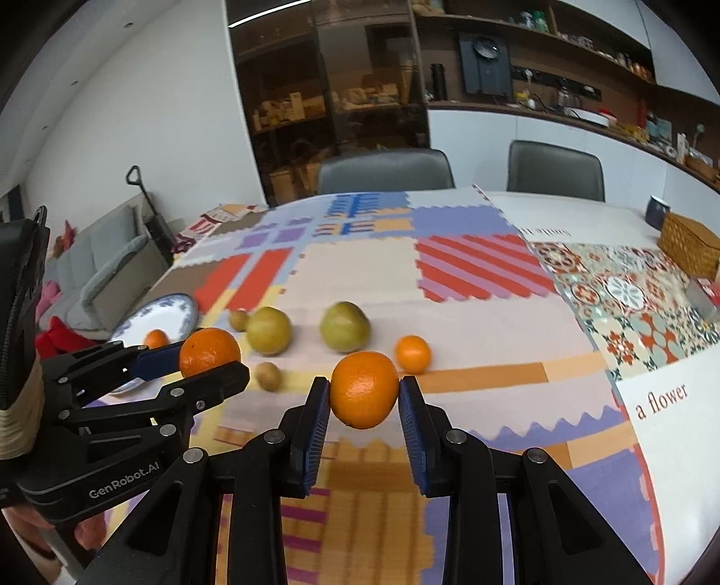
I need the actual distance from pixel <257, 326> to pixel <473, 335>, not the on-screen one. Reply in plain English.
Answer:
The estimated distance from pixel <473, 335> to pixel <257, 326> is 220mm.
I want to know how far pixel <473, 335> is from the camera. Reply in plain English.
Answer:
The camera's distance to pixel <473, 335> comes out to 271mm.
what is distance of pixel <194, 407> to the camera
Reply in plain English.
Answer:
Judging by eye, pixel <194, 407> is 109mm from the camera.
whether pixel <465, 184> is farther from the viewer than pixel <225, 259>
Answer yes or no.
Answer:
Yes
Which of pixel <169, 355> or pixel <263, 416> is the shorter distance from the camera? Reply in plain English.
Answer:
Of the two, pixel <169, 355> and pixel <263, 416>, the one nearest the camera is pixel <169, 355>.
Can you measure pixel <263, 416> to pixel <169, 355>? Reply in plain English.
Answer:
The actual distance between pixel <263, 416> and pixel <169, 355> is close to 115mm.
